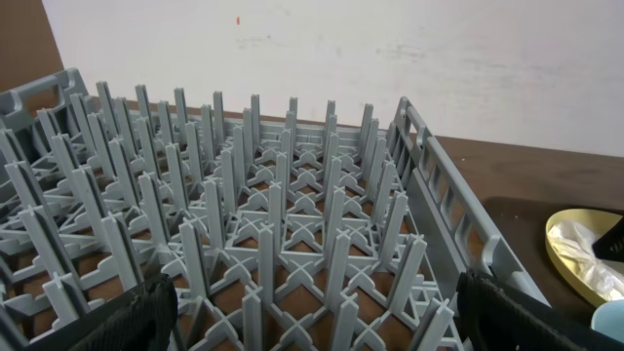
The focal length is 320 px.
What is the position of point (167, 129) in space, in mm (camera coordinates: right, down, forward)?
(-200, -64, 429)

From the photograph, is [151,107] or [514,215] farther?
[151,107]

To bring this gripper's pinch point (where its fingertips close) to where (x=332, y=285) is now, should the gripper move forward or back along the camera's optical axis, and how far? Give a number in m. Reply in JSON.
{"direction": "forward", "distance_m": 0.152}

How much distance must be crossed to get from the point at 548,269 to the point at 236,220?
0.33m

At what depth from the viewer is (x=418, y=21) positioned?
509 millimetres

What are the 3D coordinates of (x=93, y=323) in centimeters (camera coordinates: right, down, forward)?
(-4.7, 3.1, 6.7)

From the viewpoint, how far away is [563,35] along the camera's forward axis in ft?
1.65

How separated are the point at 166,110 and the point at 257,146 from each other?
0.14 metres

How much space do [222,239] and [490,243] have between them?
8.86 inches

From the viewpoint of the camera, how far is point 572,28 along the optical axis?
0.50 metres

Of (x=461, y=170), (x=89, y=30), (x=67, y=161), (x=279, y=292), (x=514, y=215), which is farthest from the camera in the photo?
(x=89, y=30)

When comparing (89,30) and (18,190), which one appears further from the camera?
(89,30)

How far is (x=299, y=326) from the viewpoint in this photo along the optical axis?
0.787 feet

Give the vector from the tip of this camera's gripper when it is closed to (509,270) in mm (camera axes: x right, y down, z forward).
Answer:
(128, 28, 109)

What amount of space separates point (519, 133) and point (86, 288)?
689mm

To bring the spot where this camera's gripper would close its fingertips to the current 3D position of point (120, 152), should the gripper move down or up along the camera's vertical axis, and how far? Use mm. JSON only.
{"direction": "up", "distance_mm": 58}

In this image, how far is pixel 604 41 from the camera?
0.50 m

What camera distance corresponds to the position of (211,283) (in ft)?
0.91

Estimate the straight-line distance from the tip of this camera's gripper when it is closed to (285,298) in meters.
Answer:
0.20

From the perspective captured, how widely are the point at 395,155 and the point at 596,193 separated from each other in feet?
1.04

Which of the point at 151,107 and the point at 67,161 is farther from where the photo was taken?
the point at 151,107

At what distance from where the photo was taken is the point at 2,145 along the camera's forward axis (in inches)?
12.71

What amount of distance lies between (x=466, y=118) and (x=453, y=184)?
366mm

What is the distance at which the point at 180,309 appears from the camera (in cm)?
25.0

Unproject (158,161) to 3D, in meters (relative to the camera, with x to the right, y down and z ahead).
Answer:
(-0.198, -0.019, 0.402)

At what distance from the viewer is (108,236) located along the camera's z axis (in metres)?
0.22

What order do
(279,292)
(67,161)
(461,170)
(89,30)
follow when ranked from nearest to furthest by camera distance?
(279,292) < (67,161) < (461,170) < (89,30)
